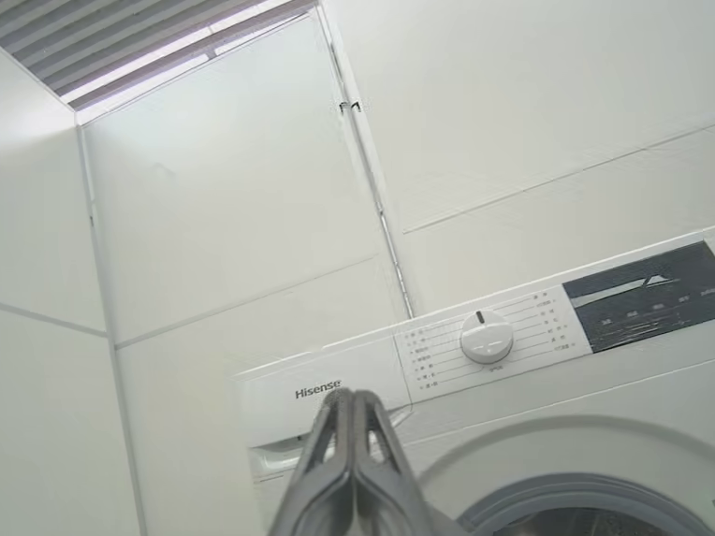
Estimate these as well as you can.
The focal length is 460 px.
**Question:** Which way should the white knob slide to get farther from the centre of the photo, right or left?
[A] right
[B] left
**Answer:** [A] right

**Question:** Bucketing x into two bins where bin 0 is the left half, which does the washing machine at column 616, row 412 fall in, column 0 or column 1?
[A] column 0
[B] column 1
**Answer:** [B] column 1

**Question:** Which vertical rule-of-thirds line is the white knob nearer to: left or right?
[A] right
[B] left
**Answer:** [A] right

